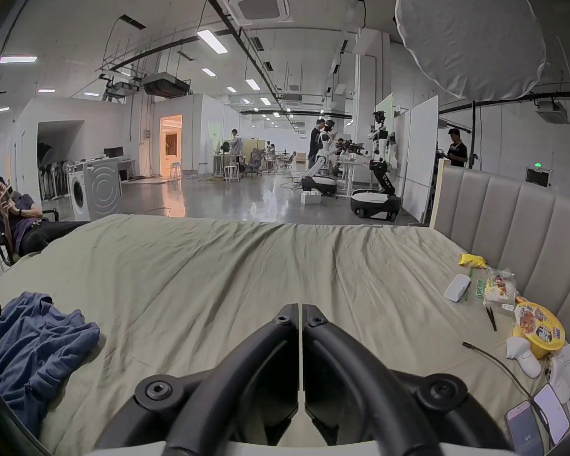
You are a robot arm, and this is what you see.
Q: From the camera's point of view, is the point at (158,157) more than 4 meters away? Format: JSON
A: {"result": true}
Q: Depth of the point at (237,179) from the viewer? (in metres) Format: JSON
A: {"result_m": 5.39}
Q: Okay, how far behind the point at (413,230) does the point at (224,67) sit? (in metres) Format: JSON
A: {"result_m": 4.60}
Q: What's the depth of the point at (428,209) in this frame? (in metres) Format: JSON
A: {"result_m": 2.27}
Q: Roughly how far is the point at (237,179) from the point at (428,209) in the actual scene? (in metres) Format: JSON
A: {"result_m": 4.61}
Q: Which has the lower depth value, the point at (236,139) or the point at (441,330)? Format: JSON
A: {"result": "point at (441,330)"}
